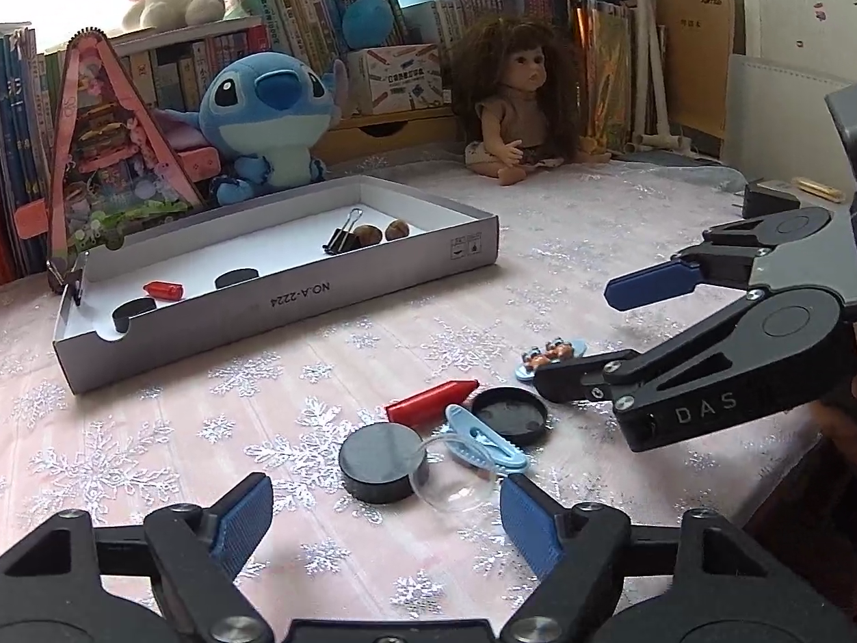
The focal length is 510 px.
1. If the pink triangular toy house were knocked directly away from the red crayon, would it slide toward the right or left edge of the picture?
Left.
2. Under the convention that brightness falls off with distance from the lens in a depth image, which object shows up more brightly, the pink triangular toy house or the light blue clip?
The light blue clip.
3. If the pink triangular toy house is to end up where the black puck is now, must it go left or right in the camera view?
Right.
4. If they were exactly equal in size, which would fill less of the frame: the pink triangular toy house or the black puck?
The pink triangular toy house.
